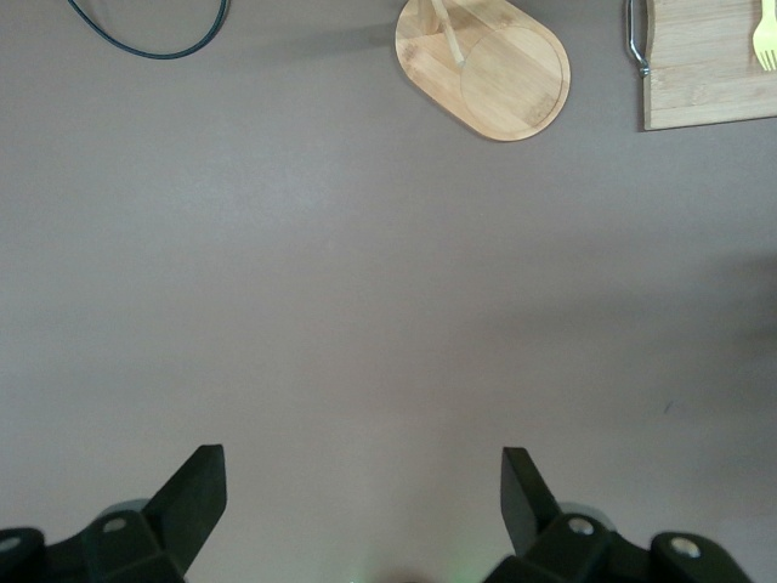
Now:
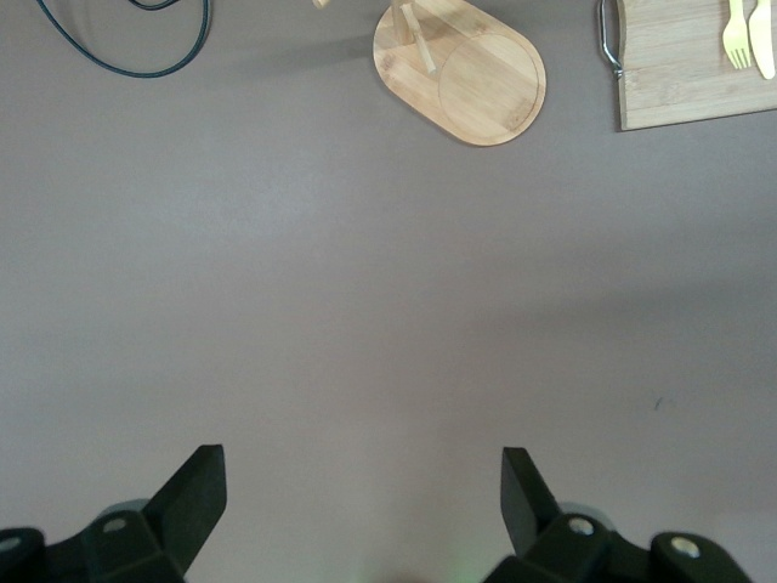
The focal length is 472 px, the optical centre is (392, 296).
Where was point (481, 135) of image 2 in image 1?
[501, 130]
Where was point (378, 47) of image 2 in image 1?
[400, 36]
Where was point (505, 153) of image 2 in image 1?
[525, 149]
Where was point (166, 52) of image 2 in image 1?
[183, 33]
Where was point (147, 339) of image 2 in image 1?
[154, 326]
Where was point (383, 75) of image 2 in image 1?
[404, 65]
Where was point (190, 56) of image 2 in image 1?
[206, 38]
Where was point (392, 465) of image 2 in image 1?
[398, 461]
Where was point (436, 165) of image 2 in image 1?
[455, 159]
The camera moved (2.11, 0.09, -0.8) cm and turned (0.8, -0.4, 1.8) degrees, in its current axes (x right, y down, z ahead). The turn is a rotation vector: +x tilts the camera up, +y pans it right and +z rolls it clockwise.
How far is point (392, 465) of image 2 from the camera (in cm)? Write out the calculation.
Same point in image 1: (398, 461)
Lens distortion: small
Without the rotation = (398, 461) rotated by (-0.8, 0.4, -1.8) degrees = (407, 468)
Disparity in x = 407 - 392 = 15 px
Pixels from centre = 407 - 392 = 15 px
Depth = (focal length * move right - pixels from centre * move ahead) / disparity = (472 * 2.11 - 15 * (-0.8)) / 15 = (995.92 - (-12)) / 15 = 1007.92 / 15 = 67.2 cm
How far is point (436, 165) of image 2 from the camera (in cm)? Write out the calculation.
Same point in image 1: (455, 159)
Lens distortion: small
Without the rotation = (455, 159) rotated by (-0.8, 0.4, -1.8) degrees = (454, 164)
Disparity in x = 454 - 436 = 18 px
Pixels from centre = 454 - 392 = 62 px
Depth = (focal length * move right - pixels from centre * move ahead) / disparity = (472 * 2.11 - 62 * (-0.8)) / 18 = (995.92 - (-49.6)) / 18 = 1045.52 / 18 = 58.1 cm
